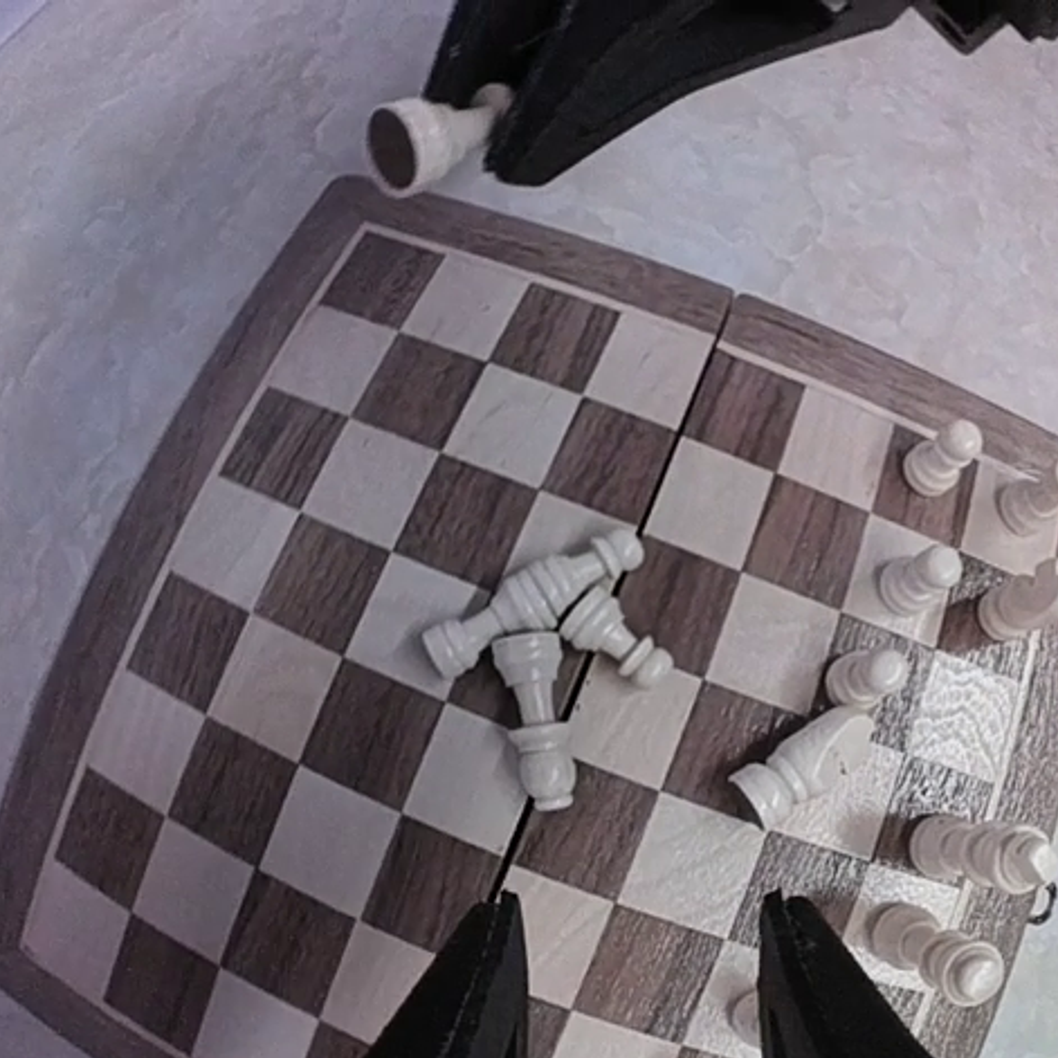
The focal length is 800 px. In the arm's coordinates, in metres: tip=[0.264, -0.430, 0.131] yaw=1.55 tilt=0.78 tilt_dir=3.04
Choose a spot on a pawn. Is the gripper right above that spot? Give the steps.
Pawn: at (935, 461)
Spot straight below the gripper: (608, 869)
Gap right in the picture: about 0.092 m
Gap up in the picture: about 0.105 m
Picture right, in the arm's axes = (cos(yaw), sin(yaw)) = (cos(1.55), sin(1.55)) = (0.021, 1.000)
Picture up, in the arm's axes = (-sin(yaw), cos(yaw)) = (-1.000, 0.021)
Move = gap right * picture right + gap up * picture up = 0.092 * (0.021, 1.000) + 0.105 * (-1.000, 0.021) = (-0.103, 0.094) m
Goal = tip + move = (0.264, -0.430) + (-0.103, 0.094) = (0.161, -0.336) m
Distance to move = sqrt((-0.103)^2 + 0.094^2) = 0.139 m
Lined up (within 0.02 m)? 0.139 >= 0.02, so no
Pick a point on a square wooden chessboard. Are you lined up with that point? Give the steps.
Square wooden chessboard: at (261, 809)
Spot straight below the gripper: (608, 869)
Gap right in the picture: about -0.090 m
Gap up in the picture: about 0.011 m
Picture right, in the arm's axes = (cos(yaw), sin(yaw)) = (cos(1.55), sin(1.55)) = (0.021, 1.000)
Picture up, in the arm's axes = (-sin(yaw), cos(yaw)) = (-1.000, 0.021)
Move = gap right * picture right + gap up * picture up = -0.090 * (0.021, 1.000) + 0.011 * (-1.000, 0.021) = (-0.013, -0.090) m
Goal = tip + move = (0.264, -0.430) + (-0.013, -0.090) = (0.251, -0.520) m
Distance to move = sqrt((-0.013)^2 + (-0.090)^2) = 0.091 m
Lined up (within 0.02 m)? 0.091 >= 0.02, so no
